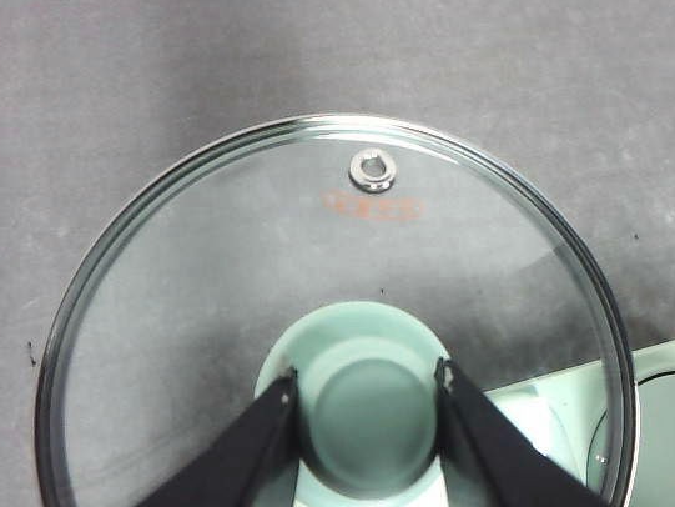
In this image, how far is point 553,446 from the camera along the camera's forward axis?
320mm

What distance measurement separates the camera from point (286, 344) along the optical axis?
128 mm

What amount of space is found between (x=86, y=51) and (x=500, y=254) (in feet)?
1.144

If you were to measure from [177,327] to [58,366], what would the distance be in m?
0.249

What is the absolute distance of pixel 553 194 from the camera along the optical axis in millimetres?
457

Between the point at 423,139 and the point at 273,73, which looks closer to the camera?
the point at 423,139

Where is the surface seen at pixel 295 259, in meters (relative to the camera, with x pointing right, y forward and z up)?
(-0.031, 0.416, -0.004)

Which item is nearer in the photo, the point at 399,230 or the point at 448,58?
the point at 399,230

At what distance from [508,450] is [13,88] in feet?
1.461

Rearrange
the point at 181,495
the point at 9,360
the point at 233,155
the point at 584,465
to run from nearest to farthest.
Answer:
1. the point at 181,495
2. the point at 233,155
3. the point at 584,465
4. the point at 9,360

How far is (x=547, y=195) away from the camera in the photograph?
457 mm

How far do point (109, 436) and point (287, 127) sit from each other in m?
0.293

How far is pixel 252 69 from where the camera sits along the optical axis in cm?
44.9

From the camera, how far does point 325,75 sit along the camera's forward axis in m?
0.457

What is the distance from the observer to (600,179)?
46.7 centimetres

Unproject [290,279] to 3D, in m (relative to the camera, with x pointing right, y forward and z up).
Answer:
(-0.034, 0.414, -0.019)

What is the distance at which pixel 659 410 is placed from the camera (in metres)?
0.321
